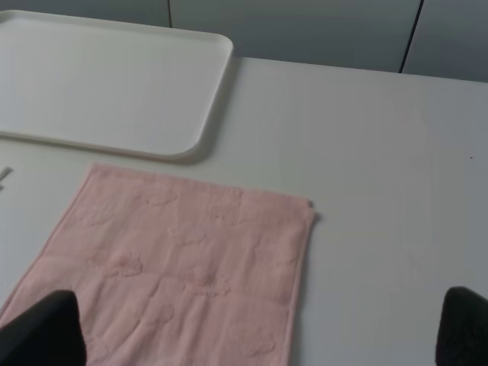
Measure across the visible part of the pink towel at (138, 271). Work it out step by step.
True size ≈ 23.1 cm
Endpoints: (40, 256), (296, 297)
Apparent size = √((296 − 40)² + (297 − 256)²) = 259 px
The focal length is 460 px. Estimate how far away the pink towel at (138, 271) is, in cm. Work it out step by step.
Depth = focal length × true size / apparent size = 460 × 23.1 / 259 = 41.0 cm
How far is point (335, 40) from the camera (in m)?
0.698
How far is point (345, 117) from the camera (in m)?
0.558
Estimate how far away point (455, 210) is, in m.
0.475
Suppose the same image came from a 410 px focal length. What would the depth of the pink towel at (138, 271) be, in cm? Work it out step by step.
Depth = focal length × true size / apparent size = 410 × 23.1 / 259 = 36.6 cm
